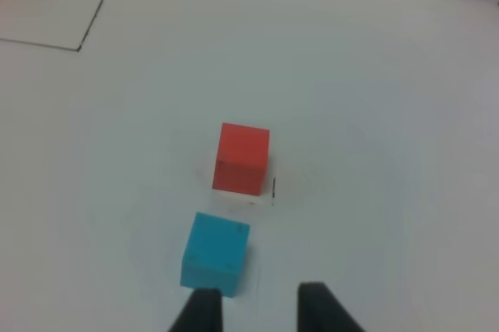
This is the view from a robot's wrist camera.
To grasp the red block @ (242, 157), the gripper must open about 4.0 centimeters.
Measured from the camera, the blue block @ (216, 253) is 35.9 centimeters away.
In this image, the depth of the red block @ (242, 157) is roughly 40.7 centimeters.
